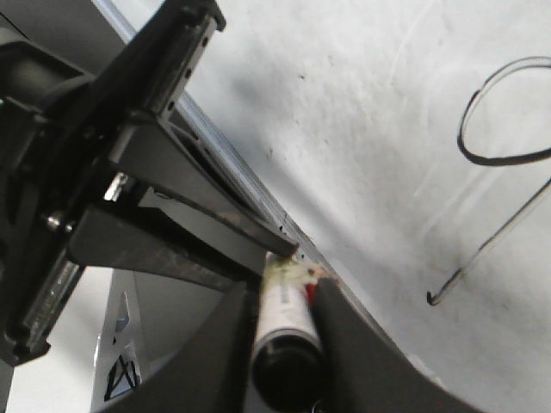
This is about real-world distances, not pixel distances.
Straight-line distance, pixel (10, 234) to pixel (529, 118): 20.2 cm.
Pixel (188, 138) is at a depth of 16.5 cm.
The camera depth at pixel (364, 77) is 21.4 cm.
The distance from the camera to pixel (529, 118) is 16.3 cm.
